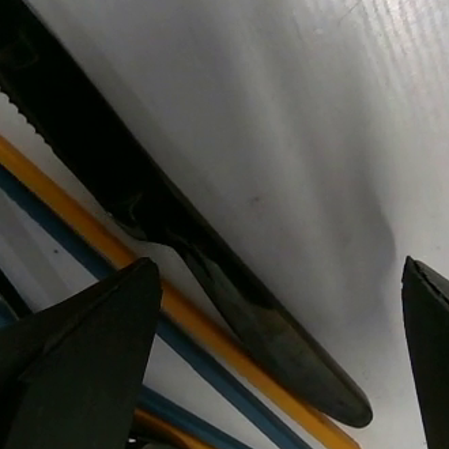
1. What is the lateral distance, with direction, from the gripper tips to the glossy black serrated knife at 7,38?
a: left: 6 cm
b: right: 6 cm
a
